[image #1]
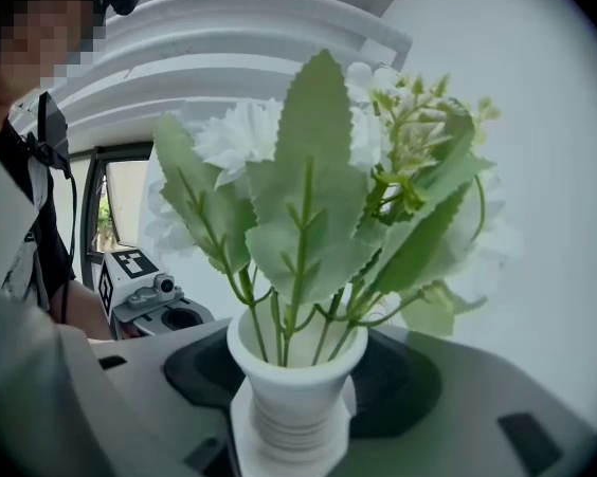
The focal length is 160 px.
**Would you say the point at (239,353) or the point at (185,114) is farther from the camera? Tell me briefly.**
Looks like the point at (185,114).

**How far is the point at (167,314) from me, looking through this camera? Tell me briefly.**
Depth: 14.7 centimetres.

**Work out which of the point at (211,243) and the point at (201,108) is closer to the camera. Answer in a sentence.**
The nearer one is the point at (211,243).

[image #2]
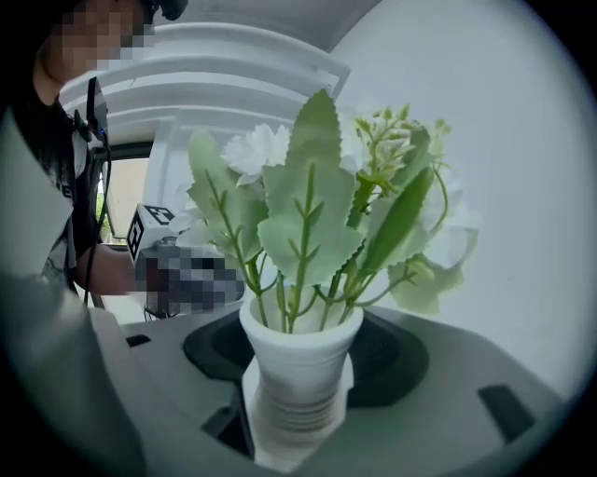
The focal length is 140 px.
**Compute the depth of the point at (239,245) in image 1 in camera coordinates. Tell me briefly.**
Somewhere near 7.0 centimetres.

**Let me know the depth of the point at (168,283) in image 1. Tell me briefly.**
17.2 centimetres, roughly.

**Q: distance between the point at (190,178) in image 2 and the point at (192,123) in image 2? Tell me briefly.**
Just about 38.7 centimetres.

